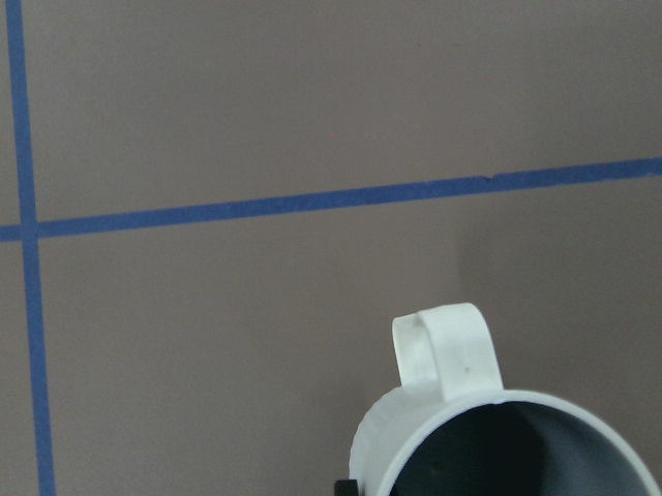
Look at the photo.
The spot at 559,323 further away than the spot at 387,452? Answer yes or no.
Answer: Yes
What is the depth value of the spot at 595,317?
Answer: 10.0 inches
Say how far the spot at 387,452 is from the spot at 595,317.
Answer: 6.1 inches
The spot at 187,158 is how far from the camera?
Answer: 10.3 inches
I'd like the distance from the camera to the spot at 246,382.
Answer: 10.2 inches
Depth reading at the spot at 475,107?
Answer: 10.1 inches
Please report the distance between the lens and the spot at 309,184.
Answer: 10.2 inches
